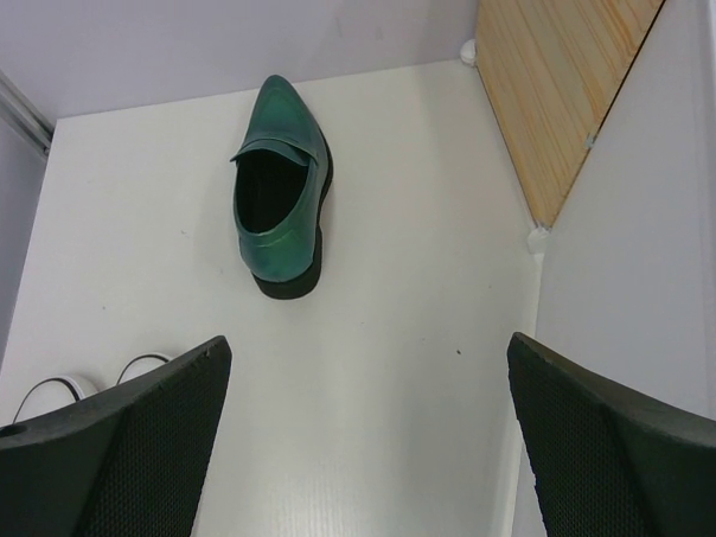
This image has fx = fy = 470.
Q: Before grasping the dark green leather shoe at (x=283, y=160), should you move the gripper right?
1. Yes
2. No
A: 2.
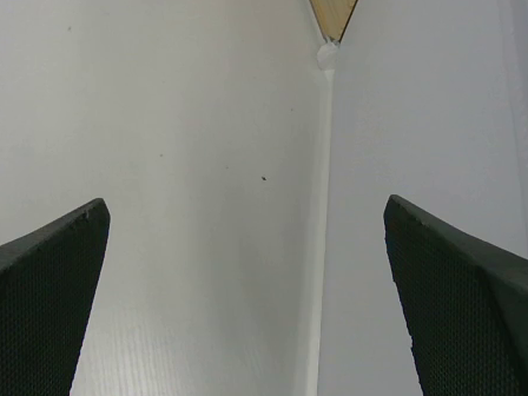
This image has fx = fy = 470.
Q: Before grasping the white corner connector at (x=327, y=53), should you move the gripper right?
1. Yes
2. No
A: 1.
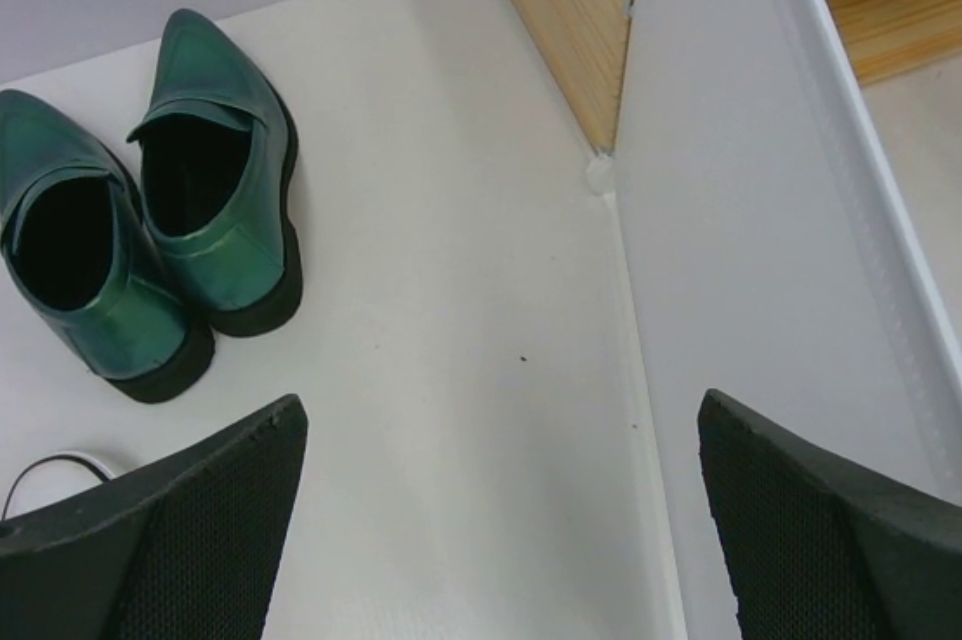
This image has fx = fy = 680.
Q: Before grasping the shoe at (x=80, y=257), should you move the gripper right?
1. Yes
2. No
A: 2.
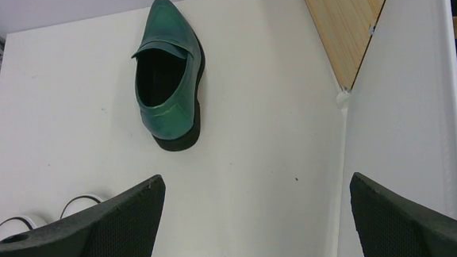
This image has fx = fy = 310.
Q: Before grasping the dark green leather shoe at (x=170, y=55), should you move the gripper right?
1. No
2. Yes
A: 1.
